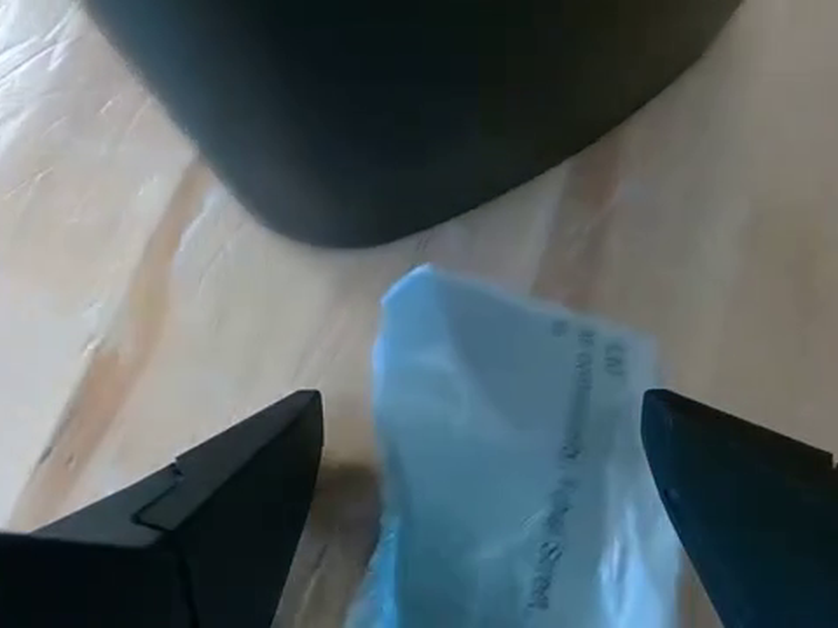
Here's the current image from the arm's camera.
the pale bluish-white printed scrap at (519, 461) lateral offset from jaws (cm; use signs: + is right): 0.8
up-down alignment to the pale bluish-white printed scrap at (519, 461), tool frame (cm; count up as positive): -0.9
